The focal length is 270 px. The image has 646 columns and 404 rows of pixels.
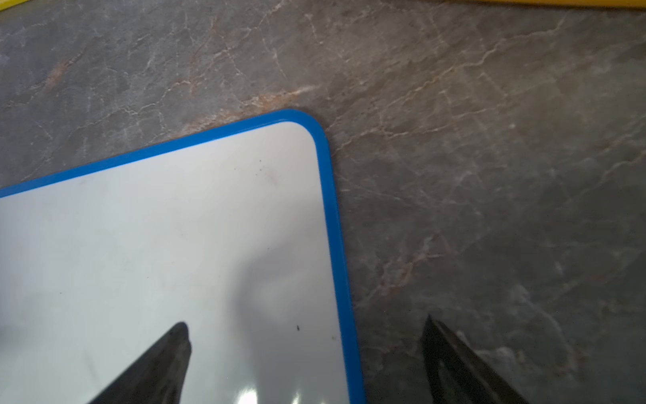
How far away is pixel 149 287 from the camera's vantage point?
13.2 centimetres

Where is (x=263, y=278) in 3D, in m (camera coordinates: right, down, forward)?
(-0.027, 0.032, 0.120)

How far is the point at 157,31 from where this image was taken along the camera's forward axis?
154mm

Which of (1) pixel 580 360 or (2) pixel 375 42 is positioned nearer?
(1) pixel 580 360

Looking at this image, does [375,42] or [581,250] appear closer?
[581,250]

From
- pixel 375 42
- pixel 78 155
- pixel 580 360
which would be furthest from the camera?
pixel 78 155

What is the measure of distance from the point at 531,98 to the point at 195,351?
0.563 feet

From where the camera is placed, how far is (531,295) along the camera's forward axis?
0.099 m

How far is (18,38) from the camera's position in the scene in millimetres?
185

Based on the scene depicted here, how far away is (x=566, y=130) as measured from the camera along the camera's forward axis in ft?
0.337

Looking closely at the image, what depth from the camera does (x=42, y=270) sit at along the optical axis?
0.149 meters

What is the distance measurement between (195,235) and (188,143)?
0.046m

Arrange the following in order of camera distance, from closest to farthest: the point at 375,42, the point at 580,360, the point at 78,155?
the point at 580,360 < the point at 375,42 < the point at 78,155

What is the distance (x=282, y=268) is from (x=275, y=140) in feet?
0.183

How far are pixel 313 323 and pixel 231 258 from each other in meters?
0.046

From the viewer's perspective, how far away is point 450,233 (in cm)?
10.7

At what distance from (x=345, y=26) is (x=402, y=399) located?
149mm

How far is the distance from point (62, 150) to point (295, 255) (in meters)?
0.168

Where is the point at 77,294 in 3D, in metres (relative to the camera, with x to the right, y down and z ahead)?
(-0.135, 0.047, 0.141)

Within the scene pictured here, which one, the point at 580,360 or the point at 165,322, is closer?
the point at 580,360

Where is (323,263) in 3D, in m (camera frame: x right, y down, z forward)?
(0.000, 0.024, 0.115)

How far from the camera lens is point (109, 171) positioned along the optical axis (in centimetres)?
14.7

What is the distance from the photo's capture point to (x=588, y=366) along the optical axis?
94 millimetres
